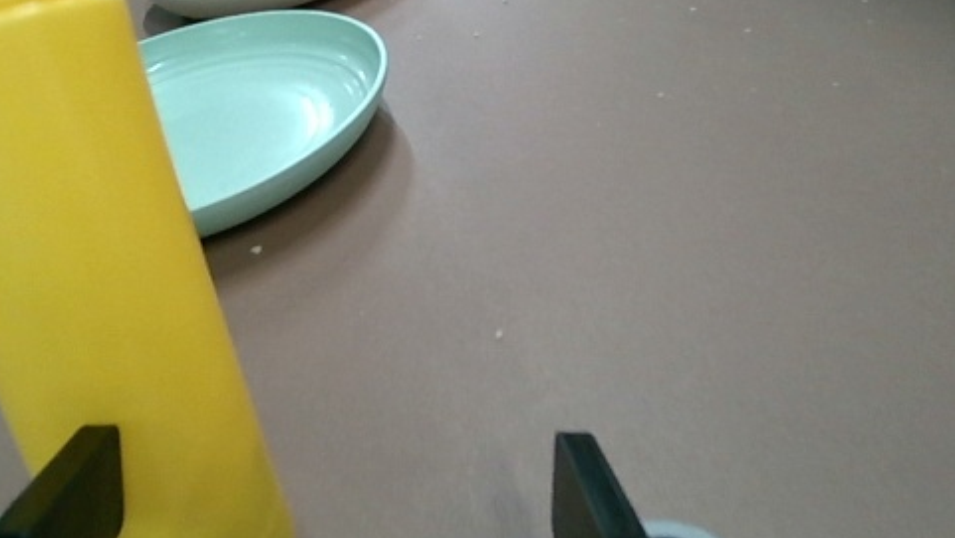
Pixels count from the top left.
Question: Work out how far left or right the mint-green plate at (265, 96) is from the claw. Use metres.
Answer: Left 0.055 m.

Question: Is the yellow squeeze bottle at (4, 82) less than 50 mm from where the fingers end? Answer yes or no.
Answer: No.

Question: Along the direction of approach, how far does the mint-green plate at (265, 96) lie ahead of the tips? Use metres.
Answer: 0.245 m.

